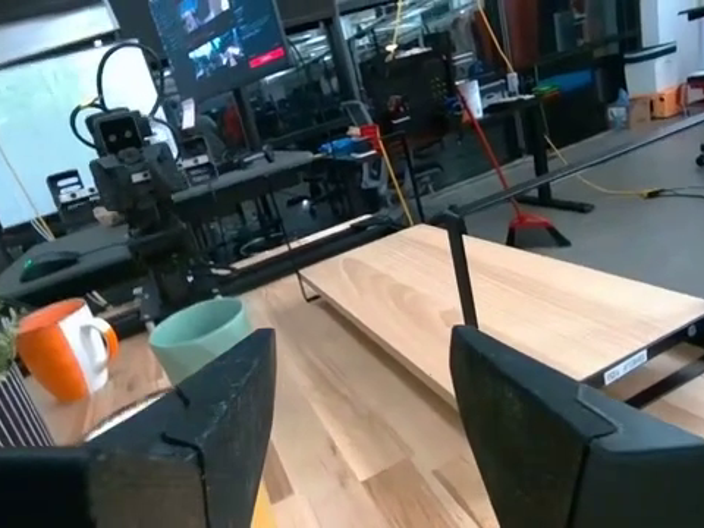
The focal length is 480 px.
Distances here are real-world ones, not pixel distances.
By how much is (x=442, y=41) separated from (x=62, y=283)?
7.011 feet

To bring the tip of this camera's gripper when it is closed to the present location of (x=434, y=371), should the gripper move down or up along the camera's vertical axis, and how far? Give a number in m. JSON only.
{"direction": "down", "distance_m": 0.060}

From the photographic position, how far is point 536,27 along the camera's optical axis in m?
4.455

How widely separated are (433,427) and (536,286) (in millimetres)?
163

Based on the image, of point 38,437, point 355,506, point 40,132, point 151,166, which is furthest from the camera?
point 40,132

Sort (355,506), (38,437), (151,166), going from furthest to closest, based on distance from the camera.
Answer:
(151,166) > (38,437) > (355,506)

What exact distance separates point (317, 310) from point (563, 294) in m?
0.311

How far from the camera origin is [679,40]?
4.636 meters

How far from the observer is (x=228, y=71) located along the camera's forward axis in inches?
45.98

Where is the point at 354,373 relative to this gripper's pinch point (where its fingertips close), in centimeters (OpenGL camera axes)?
(-0.2, -8.7, -35.3)

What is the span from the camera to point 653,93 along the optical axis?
474.4 centimetres

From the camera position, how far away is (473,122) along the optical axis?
2.601 m

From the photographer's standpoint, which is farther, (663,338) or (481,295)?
(481,295)

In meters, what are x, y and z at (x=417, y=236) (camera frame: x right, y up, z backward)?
(0.088, 0.037, -0.655)

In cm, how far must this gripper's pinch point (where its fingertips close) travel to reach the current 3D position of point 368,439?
28.4

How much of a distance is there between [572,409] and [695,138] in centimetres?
486.5

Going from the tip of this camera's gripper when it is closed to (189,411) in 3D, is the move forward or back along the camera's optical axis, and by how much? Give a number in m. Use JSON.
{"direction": "back", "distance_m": 0.045}

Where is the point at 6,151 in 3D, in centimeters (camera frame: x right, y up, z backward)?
(-228.5, 74.3, -298.6)

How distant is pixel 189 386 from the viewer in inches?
2.85

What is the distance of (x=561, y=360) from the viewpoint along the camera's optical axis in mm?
329

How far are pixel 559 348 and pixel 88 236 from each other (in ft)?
4.022

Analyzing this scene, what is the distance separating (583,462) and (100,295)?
3.497 feet

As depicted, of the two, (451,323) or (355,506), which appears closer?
(355,506)

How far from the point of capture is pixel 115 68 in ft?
10.228

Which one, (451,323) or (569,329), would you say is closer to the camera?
(569,329)

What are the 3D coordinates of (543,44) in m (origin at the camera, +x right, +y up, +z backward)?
(1.771, 2.037, -4.508)

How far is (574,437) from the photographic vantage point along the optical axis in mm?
65
